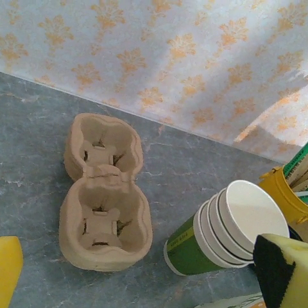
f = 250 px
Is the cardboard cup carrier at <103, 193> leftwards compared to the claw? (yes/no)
Yes.

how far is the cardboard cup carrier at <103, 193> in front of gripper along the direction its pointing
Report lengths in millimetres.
Something like 200 millimetres.

